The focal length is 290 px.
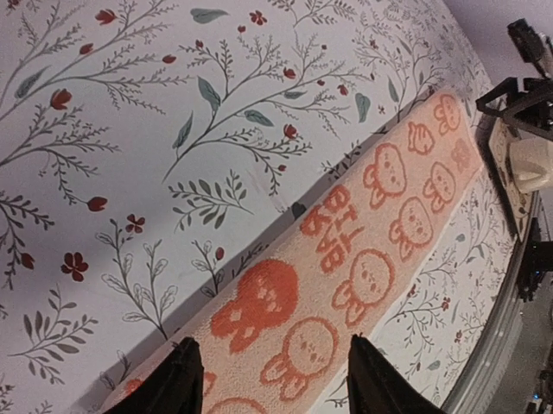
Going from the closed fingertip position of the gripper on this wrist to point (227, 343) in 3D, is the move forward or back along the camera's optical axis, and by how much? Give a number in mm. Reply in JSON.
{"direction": "forward", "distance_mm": 71}

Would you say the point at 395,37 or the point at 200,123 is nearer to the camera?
the point at 200,123

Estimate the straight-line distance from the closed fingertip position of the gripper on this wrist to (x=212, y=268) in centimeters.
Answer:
9.4

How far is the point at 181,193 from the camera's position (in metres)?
0.177

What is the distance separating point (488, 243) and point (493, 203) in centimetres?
7.1

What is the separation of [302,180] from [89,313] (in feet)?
0.560

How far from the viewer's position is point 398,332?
9.56 inches

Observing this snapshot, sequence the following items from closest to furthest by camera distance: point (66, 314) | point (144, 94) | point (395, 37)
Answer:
point (66, 314) → point (144, 94) → point (395, 37)

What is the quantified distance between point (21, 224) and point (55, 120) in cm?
6.8

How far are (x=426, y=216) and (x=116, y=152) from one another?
10.78 inches

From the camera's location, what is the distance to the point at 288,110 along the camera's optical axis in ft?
0.722

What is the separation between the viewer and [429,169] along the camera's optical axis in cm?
28.5

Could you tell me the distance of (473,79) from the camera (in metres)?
0.413

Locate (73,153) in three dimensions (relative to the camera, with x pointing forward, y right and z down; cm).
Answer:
(14.8, -12.2, -3.0)

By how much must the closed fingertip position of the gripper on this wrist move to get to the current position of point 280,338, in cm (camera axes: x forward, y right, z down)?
(9.3, 0.4, 4.1)

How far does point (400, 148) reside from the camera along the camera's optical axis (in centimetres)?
25.7

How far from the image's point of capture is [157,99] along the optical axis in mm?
176

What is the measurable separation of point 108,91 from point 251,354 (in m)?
0.197

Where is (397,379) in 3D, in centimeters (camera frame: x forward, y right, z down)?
(6.4, 3.3, 4.7)

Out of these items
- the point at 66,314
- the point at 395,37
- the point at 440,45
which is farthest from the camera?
the point at 440,45

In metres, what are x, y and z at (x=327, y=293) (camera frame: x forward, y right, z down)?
(0.205, 0.039, 0.066)

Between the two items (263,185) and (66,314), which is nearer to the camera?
(66,314)

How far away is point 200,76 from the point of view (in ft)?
0.630

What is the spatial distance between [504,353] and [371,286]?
1.309 ft

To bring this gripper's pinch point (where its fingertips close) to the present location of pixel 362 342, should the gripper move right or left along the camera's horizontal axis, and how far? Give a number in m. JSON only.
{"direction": "right", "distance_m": 0.028}

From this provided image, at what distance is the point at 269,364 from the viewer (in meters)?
0.181
